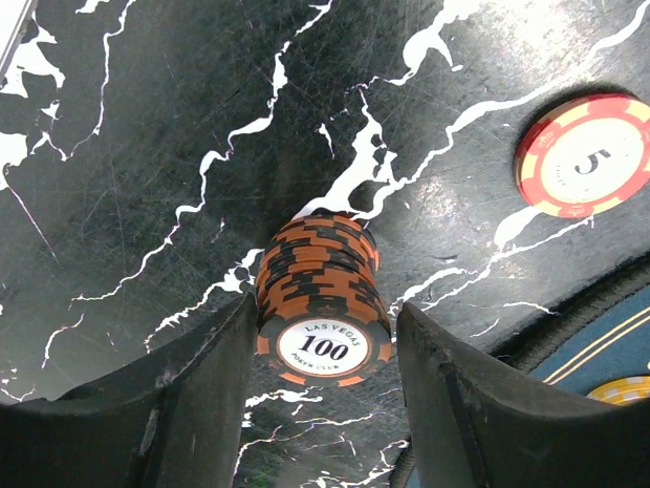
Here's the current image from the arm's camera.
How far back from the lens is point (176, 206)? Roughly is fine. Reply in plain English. It's 16 centimeters away.
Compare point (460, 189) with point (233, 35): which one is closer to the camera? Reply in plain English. The closer one is point (233, 35).
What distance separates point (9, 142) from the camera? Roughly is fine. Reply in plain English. Maybe 14 centimeters.
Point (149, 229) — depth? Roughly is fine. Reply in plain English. Looks like 16 centimeters.
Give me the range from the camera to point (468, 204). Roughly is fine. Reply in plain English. Depth: 15 centimeters.
